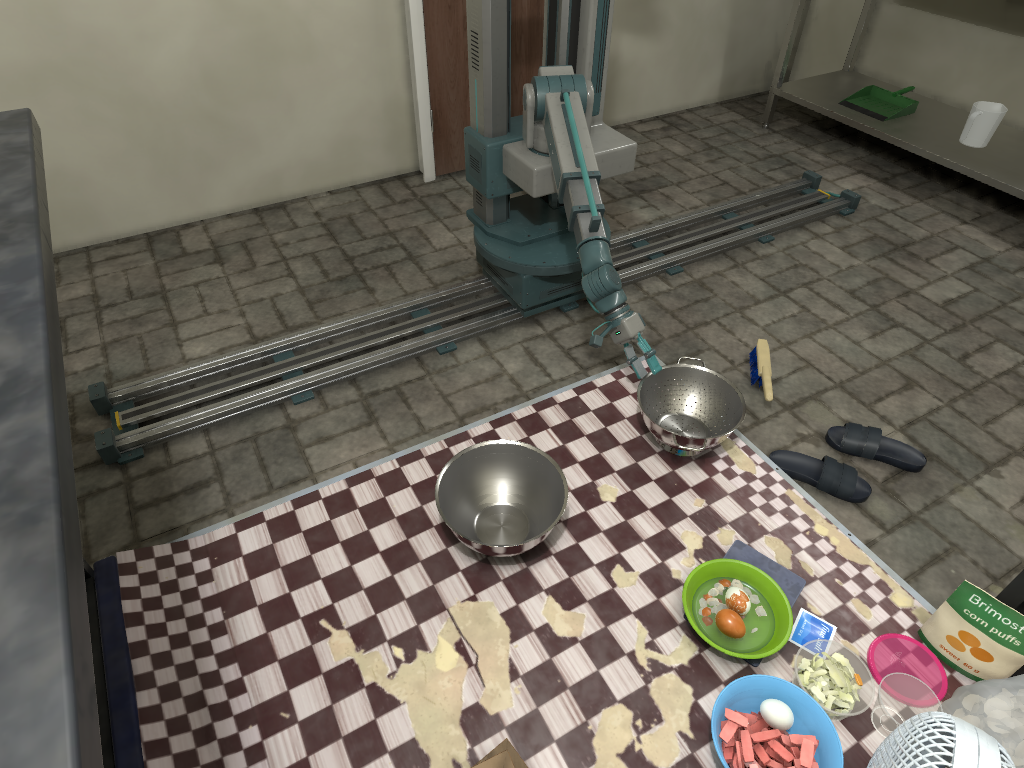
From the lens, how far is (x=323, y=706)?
3.608 feet

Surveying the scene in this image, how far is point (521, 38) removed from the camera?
2.671 metres

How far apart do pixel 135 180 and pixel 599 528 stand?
2124 mm

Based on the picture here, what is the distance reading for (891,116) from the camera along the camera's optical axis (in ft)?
9.382

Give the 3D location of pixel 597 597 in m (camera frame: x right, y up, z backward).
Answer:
(0.163, -0.406, -1.249)

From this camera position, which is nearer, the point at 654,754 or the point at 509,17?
the point at 654,754

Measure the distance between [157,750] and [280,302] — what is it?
4.791 feet

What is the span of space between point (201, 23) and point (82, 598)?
241.4 centimetres

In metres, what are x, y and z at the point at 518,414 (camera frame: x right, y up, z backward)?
(0.016, -0.075, -1.603)

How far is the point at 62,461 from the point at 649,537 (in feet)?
3.718

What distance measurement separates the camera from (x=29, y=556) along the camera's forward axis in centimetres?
33.8

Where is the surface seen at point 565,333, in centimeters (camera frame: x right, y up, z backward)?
(16.9, 16.0, -207.7)

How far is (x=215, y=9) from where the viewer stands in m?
2.191

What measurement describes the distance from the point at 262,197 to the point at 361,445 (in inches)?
56.43

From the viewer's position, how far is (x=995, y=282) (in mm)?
2307

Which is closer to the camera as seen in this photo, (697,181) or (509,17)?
(509,17)

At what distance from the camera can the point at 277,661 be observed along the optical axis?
1155 millimetres

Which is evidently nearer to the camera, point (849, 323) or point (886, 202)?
point (849, 323)

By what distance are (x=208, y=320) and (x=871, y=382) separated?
2048 millimetres

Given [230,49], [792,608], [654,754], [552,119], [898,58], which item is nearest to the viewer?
[654,754]

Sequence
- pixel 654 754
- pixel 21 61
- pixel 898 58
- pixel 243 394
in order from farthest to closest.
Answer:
pixel 898 58, pixel 21 61, pixel 243 394, pixel 654 754

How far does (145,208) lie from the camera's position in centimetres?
245.5

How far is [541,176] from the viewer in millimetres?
1774
